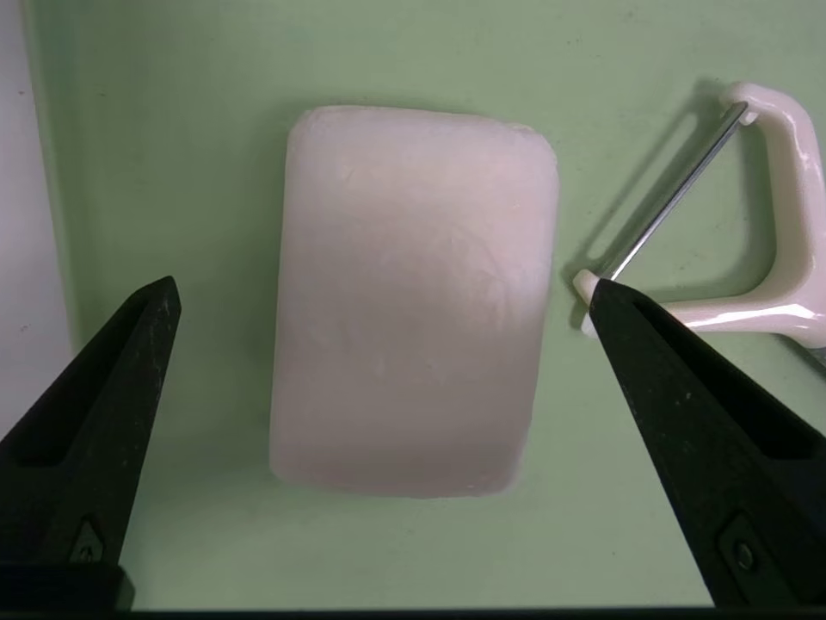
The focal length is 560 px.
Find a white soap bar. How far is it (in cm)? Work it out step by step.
Location: (423, 188)
Edge pixels: (394, 494), (427, 112)
Size in the image = √((427 − 394)² + (494 − 112)²) = 383 px
Real size ≈ 8.7 cm
Depth = focal length × real size / size in the image = 560 × 8.7 / 383 = 12.7 cm
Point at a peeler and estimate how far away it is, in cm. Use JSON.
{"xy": [806, 304], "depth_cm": 13.6}
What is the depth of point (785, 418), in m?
0.080
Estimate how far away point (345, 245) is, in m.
0.121
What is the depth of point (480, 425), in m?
0.127
